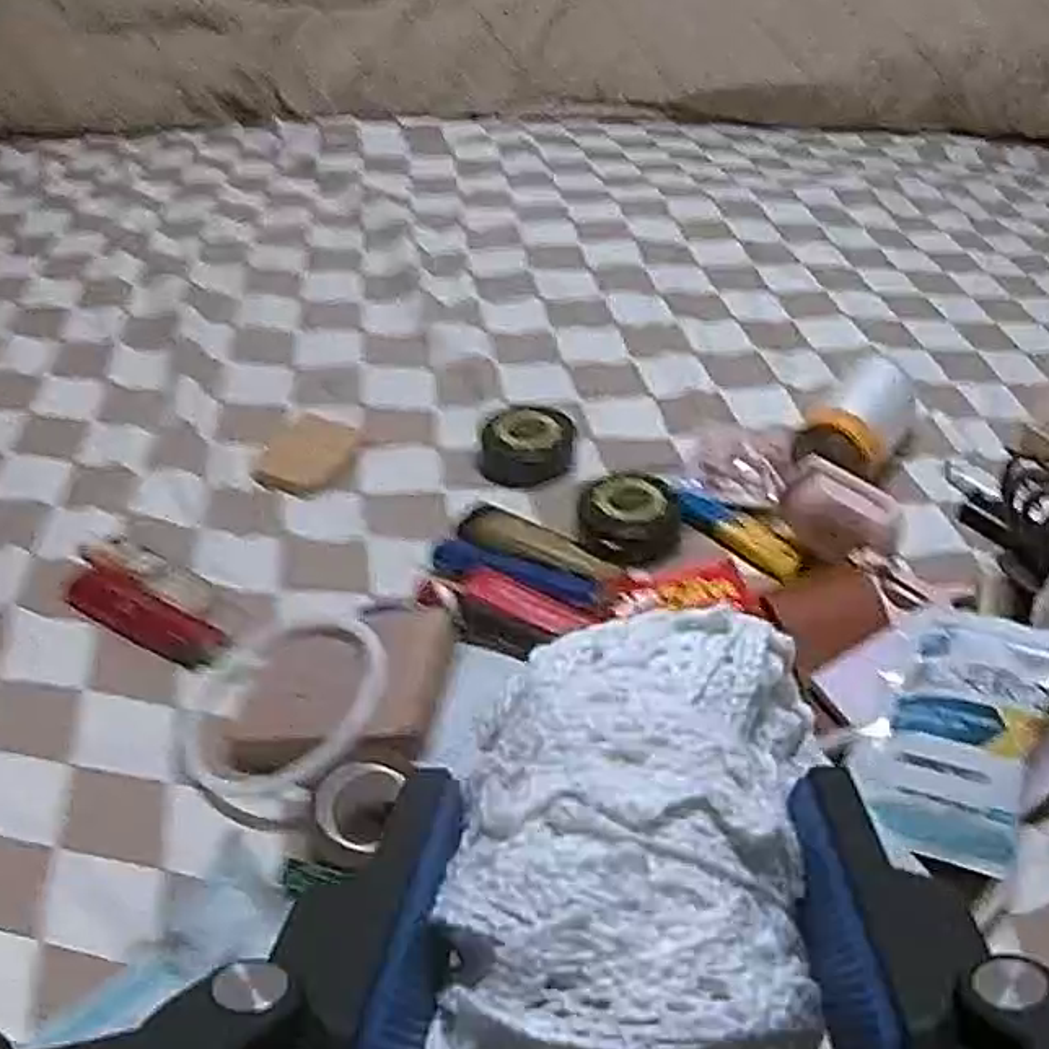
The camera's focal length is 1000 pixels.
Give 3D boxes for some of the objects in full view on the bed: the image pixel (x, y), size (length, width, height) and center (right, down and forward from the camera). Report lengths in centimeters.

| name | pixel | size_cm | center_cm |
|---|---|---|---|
| white cable | [282, 794] | [7.8, 7.6, 1.5] | [-8.7, 6.6, 34.2] |

